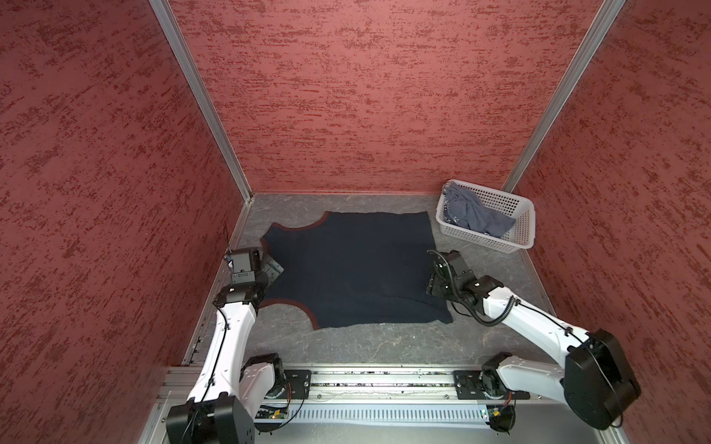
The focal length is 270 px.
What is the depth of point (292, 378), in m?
0.759
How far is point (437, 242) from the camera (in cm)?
108.5
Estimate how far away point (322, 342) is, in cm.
82.9
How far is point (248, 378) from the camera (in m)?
0.577
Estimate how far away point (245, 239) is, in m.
1.079
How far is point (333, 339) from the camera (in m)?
0.837
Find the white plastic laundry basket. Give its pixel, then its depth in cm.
(487, 217), 109.3 cm
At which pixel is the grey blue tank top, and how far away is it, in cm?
(461, 207), 103.7 cm
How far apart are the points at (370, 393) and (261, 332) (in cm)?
37.8
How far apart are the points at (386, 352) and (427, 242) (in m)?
0.444
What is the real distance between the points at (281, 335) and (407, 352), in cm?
39.6
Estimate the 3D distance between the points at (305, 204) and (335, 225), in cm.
19.6
